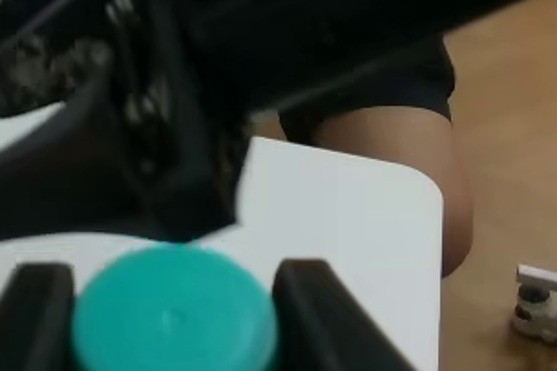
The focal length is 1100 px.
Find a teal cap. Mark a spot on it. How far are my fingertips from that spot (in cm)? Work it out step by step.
Where the fingertips would meet: pixel (174, 340), depth ≈ 12.4 cm
Teal cap: pixel (176, 337), depth ≈ 10.3 cm
Ahead = object depth − fingertip depth = 10.3 − 12.4 = -2.1 cm
Right of the fingertips ≈ 0.0 cm
Down from the fingertips ≈ -0.5 cm
Distance = √(ahead² + right² + down²) = √((-2.1)² + 0.0² + (-0.5)²) = 2.2 cm
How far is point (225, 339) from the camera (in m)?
0.104
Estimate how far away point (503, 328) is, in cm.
150.4
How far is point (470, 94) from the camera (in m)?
1.955
